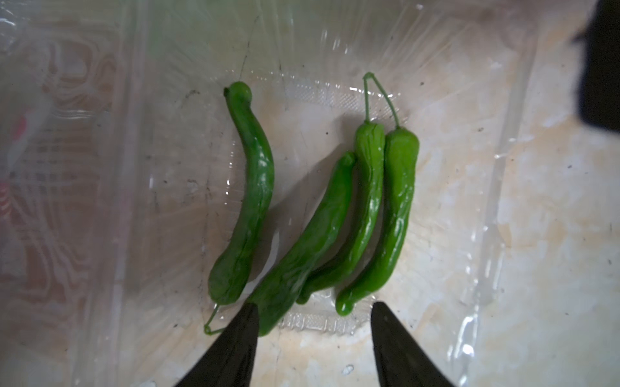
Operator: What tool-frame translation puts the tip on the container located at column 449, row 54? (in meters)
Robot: right 0.081, up 0.098, forward 0.085
